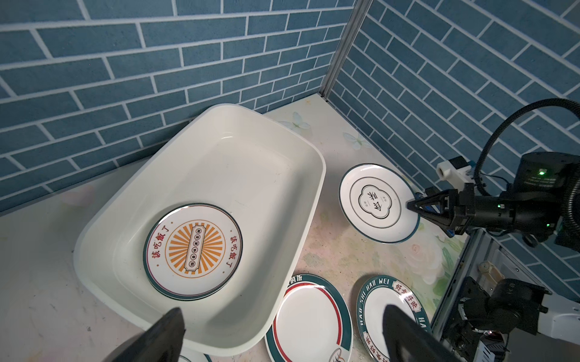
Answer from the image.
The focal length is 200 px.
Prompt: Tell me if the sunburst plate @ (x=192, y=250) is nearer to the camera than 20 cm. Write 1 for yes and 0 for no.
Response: 0

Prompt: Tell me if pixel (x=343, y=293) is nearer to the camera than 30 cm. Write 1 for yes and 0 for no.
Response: 0

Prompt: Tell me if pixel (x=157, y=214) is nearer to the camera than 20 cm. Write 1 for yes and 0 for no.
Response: 0

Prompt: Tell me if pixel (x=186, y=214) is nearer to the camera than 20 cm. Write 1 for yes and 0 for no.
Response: 0

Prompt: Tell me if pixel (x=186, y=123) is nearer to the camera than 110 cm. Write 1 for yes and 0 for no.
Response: 1

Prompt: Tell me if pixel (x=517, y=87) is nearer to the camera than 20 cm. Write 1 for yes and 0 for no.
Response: 0

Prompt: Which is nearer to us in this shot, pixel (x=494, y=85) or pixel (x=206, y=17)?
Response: pixel (x=206, y=17)

